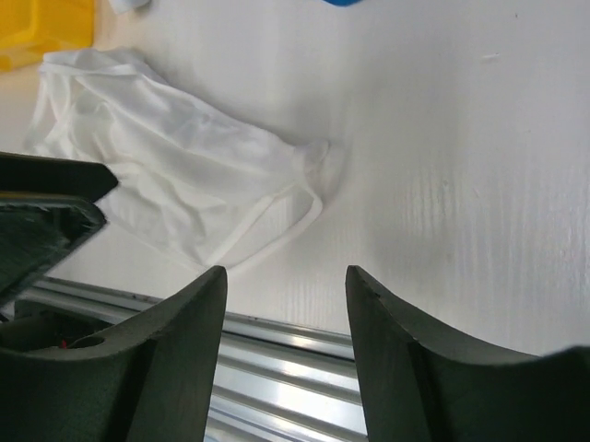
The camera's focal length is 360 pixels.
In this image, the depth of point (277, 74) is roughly 274 millimetres.
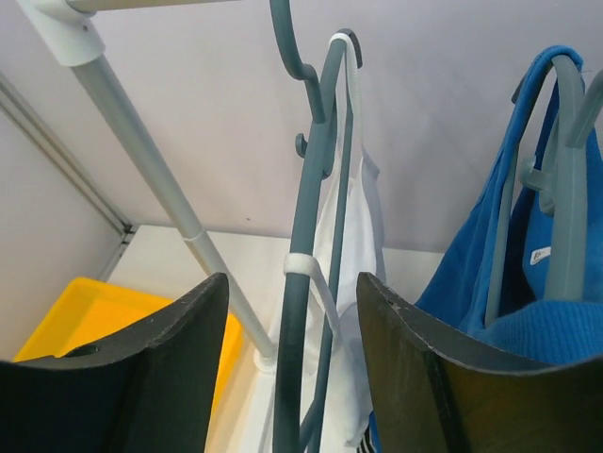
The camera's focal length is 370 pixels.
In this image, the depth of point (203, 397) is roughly 109 millimetres.
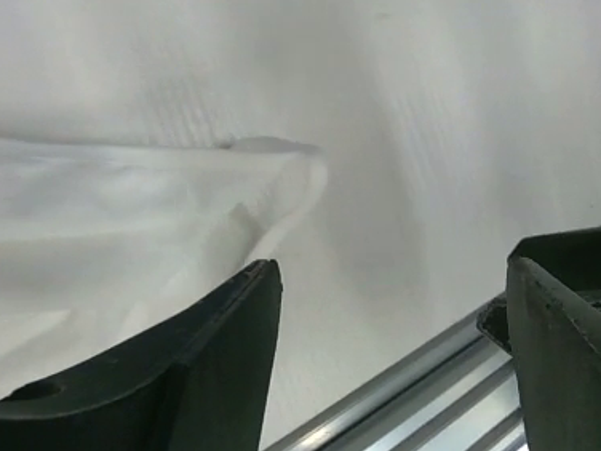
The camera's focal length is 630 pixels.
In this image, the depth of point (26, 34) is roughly 246 millimetres.
